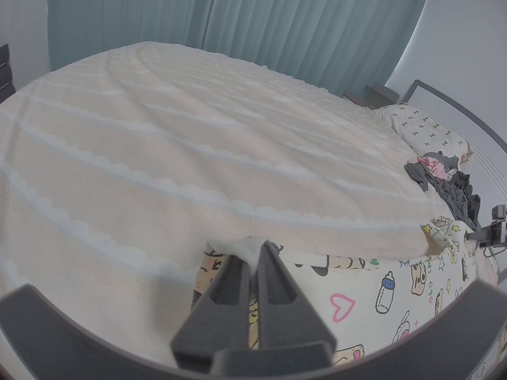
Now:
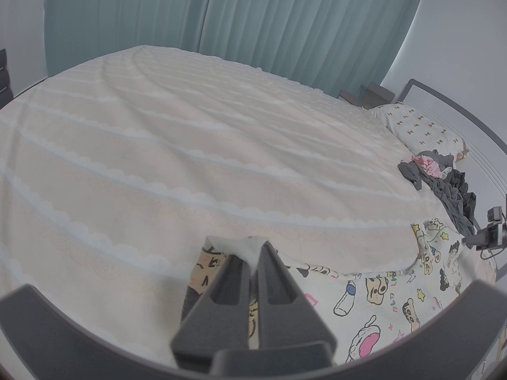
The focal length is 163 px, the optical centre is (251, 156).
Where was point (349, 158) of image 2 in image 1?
[358, 157]
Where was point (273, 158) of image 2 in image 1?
[284, 155]
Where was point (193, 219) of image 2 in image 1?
[204, 218]
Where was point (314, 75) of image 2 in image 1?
[319, 75]
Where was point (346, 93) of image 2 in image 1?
[351, 93]
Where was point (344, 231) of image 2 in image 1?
[357, 231]
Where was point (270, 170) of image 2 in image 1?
[282, 168]
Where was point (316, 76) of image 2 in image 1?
[321, 75]
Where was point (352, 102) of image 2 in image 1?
[356, 102]
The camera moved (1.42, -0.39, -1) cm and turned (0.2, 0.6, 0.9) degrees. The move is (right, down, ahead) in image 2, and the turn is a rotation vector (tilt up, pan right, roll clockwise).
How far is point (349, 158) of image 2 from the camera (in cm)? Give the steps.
In image 1: (358, 157)
Lens distortion: too large to triangulate
Estimated depth ≈ 36.0 cm
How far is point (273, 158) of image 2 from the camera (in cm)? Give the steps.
In image 1: (284, 155)
Lens distortion: small
Without the rotation = (284, 155) rotated by (-0.2, -0.6, -0.9) degrees = (282, 155)
Parallax in x = 282 - 273 = 9 px, too small to triangulate
Estimated depth ≈ 26.8 cm
